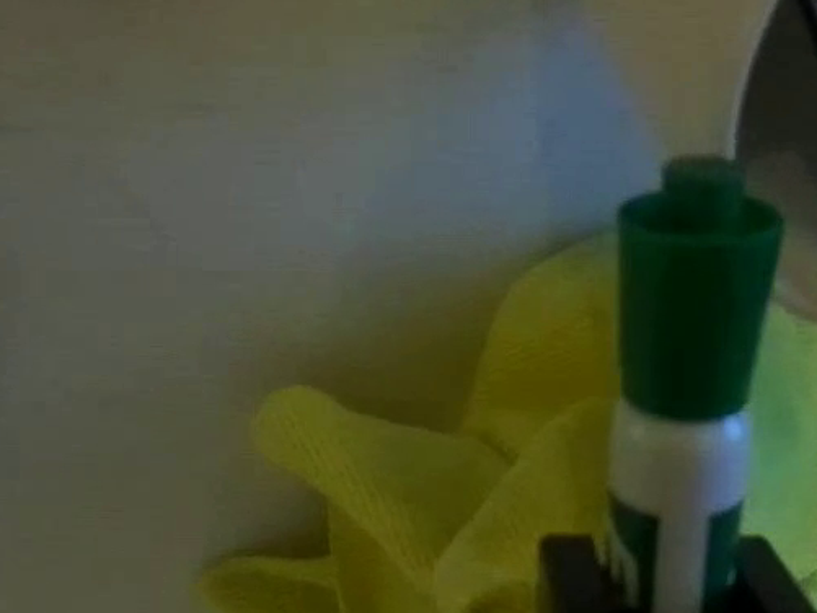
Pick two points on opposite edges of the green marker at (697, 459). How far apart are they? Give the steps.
Actual span ≈ 1.6 cm
Edge pixels: (612, 448), (747, 467)
Span in pixels = √((747 − 612)² + (467 − 448)²) = 136 px
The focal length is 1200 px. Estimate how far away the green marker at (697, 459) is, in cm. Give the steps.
Distance from the camera = focal length × actual span / span in pixels = 1200 × 1.6 / 136 = 14.1 cm
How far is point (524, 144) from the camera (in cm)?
26.1
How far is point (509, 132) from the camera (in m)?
0.258
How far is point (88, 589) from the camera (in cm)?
32.0
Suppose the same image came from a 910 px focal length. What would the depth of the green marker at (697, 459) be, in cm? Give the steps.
Distance from the camera = focal length × actual span / span in pixels = 910 × 1.6 / 136 = 10.7 cm
